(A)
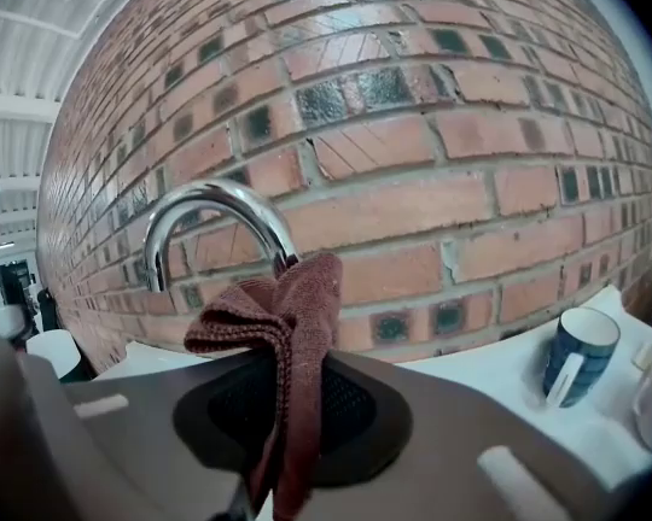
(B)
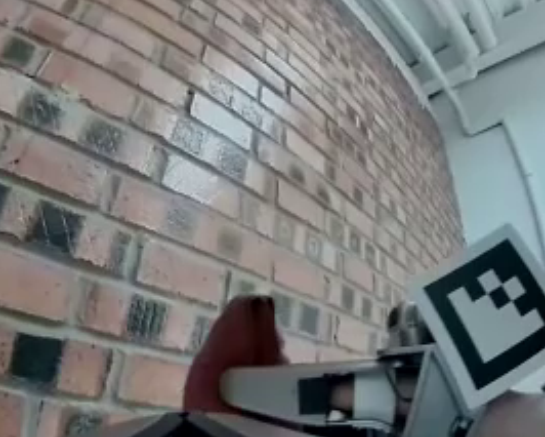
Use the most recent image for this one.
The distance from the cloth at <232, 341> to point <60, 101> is 31 centimeters.
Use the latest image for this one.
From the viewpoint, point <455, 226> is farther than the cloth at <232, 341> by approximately 128 centimeters.
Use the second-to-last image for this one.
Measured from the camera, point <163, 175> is 19 centimeters away.
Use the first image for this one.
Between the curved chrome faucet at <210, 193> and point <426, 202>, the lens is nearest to the curved chrome faucet at <210, 193>.
